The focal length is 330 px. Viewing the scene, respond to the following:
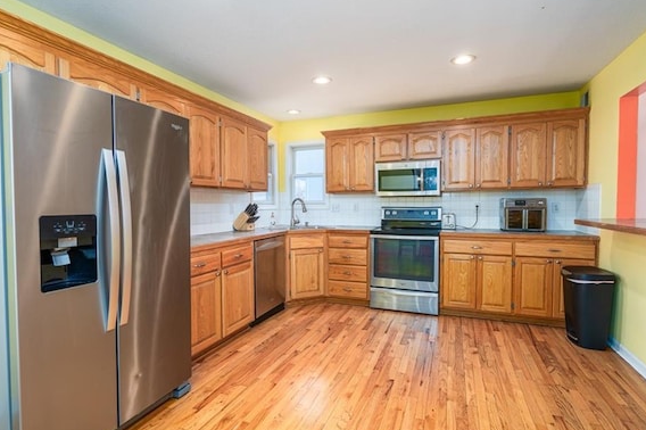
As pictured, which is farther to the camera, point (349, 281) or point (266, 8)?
point (349, 281)

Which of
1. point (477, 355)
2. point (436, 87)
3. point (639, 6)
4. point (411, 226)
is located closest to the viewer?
point (639, 6)

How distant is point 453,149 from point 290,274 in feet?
7.81

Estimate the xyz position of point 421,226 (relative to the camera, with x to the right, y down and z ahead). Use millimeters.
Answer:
(1197, 147, 3965)

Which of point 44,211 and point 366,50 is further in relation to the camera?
point 366,50

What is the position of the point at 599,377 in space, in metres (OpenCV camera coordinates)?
(1.92, 1.12, 2.24)

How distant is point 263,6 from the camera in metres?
2.01

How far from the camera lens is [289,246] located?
388cm

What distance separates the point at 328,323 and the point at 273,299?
66 centimetres

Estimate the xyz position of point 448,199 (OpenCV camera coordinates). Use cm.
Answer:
(156, -19, 404)

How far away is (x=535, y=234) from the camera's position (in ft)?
10.5

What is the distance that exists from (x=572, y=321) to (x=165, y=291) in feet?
10.5

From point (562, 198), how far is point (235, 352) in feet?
12.3

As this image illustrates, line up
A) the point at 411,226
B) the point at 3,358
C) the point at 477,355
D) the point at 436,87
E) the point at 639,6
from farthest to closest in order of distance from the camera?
the point at 411,226
the point at 436,87
the point at 477,355
the point at 639,6
the point at 3,358

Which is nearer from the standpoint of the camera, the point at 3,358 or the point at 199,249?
the point at 3,358

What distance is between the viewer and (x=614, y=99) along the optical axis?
2743 millimetres

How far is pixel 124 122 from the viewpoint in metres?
1.69

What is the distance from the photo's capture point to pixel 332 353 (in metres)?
2.67

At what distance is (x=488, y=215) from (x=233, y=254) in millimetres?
2957

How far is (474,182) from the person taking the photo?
3.68 metres

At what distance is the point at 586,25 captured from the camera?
2.21 metres

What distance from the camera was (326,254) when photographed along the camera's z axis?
4049 mm

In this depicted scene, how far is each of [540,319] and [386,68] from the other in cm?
284
